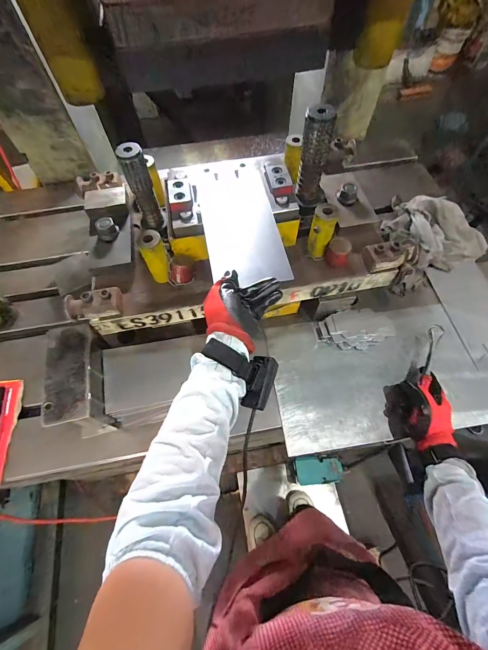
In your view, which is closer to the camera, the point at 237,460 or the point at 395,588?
the point at 395,588

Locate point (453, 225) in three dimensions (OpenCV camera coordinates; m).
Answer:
(0.509, -0.242, 0.722)

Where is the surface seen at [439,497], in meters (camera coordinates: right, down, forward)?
(0.273, 0.243, 0.417)

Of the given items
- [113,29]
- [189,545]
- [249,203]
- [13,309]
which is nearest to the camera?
[189,545]

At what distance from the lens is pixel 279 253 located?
46.8 centimetres

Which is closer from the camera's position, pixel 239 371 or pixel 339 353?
pixel 239 371

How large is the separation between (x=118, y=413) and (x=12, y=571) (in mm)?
1065

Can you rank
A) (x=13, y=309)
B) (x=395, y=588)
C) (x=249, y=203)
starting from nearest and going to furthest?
(x=395, y=588) → (x=249, y=203) → (x=13, y=309)

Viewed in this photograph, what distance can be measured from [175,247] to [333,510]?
1217 millimetres

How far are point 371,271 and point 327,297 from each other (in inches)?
3.69

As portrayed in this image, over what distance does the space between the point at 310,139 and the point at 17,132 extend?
2.528ft

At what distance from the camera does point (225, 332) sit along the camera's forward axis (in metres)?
0.371

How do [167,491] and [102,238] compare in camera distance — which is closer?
[167,491]

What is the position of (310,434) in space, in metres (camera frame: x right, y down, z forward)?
(0.124, 0.205, 0.555)

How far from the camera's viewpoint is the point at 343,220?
1.960 ft

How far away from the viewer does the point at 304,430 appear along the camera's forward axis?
0.560 metres

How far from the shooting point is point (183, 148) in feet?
4.285

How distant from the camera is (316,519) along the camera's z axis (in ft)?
2.381

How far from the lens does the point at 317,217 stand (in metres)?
0.505

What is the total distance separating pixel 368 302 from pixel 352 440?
31.1 centimetres

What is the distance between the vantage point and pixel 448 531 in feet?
1.240

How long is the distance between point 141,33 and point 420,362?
2.178 ft

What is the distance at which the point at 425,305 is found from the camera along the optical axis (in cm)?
67.7
